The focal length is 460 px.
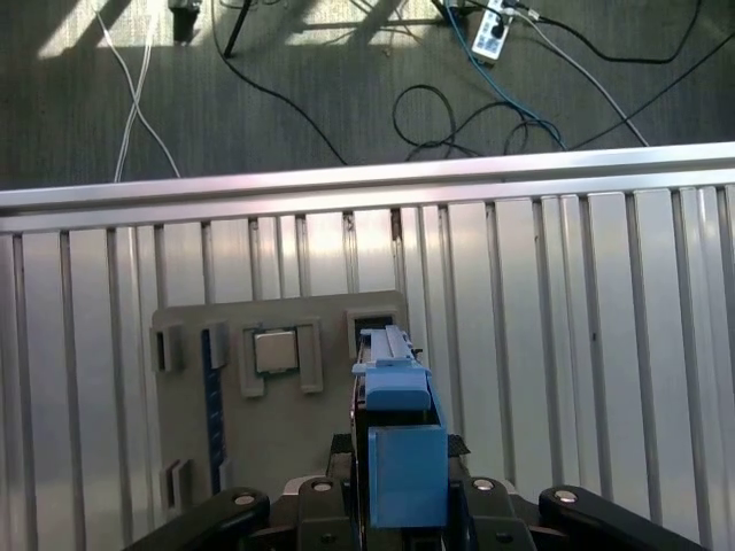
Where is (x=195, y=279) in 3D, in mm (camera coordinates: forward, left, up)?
(380, 141, 1)

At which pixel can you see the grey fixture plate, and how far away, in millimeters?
[286, 455], 367 millimeters

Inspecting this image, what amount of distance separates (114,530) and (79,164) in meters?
1.146

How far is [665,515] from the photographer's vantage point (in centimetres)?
37.7

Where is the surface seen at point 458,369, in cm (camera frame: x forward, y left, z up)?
(38.1, -7.9, -7.4)

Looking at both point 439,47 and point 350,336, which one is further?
point 439,47

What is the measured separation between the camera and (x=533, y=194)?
1.256ft

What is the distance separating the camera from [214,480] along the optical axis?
1.140ft

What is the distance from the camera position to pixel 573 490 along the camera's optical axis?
113 millimetres

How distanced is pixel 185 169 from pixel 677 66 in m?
1.384

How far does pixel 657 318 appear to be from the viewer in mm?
382

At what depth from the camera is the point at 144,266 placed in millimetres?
380

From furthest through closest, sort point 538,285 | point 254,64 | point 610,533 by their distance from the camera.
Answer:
point 254,64, point 538,285, point 610,533

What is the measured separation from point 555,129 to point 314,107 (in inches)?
26.00

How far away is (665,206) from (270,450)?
1.274 feet

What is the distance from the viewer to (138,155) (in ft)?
4.009

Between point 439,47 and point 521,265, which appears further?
point 439,47

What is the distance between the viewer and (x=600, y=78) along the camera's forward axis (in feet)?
4.094

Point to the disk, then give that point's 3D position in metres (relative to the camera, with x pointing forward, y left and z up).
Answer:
[402,458], at (0.119, -0.010, -0.047)
